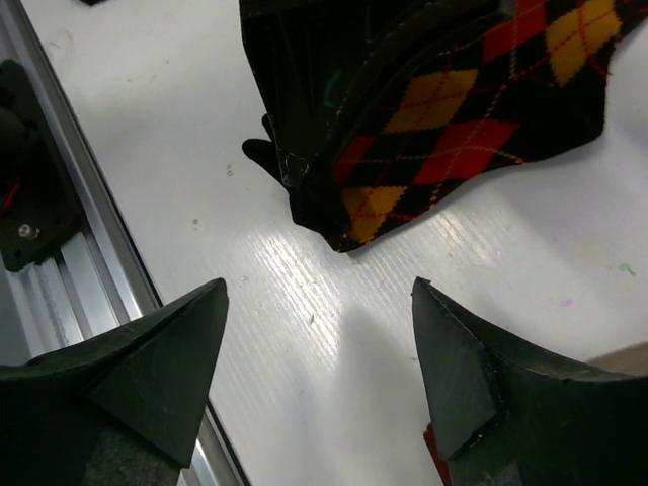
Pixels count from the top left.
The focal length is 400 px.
Which is nearer in depth, the black argyle sock at (x=456, y=112) or the point at (x=79, y=92)?
[A] the black argyle sock at (x=456, y=112)
[B] the point at (x=79, y=92)
A

Give me the range from the camera to the point at (x=197, y=262).
[A] 106.4 centimetres
[B] 25.6 centimetres
[C] 52.2 centimetres
[D] 216.8 centimetres
B

At what distance from the camera does the point at (x=435, y=346) appear?
[A] 11.1 centimetres
[B] 18.5 centimetres
[C] 4.0 centimetres
[D] 6.6 centimetres
A

